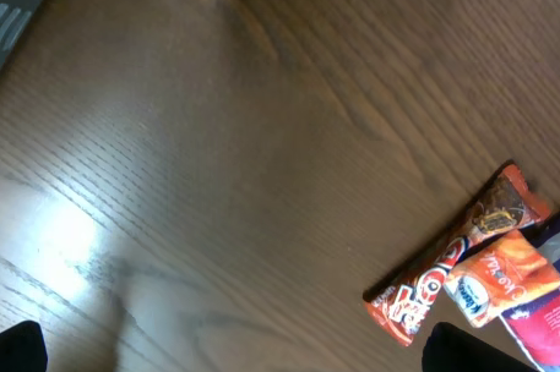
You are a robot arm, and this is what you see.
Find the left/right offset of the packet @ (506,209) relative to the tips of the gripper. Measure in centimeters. Right 22.5 centimeters.
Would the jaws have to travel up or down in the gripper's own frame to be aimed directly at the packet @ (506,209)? Down.
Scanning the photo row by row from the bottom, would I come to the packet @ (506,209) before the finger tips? No.
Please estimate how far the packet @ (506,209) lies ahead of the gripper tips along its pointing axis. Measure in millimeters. 219 millimeters.
